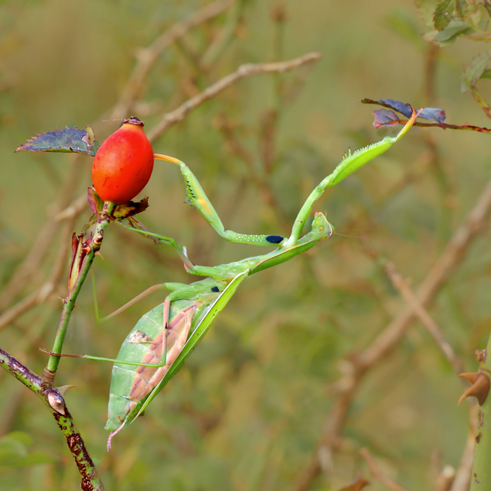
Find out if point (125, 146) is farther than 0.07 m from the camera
Yes

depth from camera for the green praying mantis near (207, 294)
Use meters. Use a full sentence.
The camera sees the green praying mantis near (207, 294) at a depth of 0.184 m.

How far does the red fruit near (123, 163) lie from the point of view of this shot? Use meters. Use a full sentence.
The z-distance from the camera to the red fruit near (123, 163) is 0.141 m.

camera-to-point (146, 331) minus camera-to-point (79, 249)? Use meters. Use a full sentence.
The depth of point (146, 331) exceeds that of point (79, 249) by 0.029 m.

